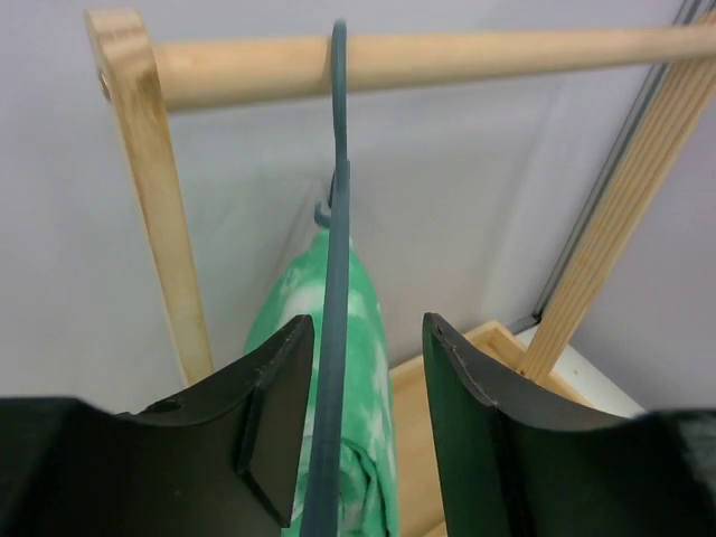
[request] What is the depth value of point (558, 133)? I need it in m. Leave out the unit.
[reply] 0.610
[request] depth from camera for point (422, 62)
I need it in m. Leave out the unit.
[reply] 0.231
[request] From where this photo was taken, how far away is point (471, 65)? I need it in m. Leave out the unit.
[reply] 0.249
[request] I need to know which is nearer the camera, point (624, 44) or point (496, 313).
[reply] point (624, 44)
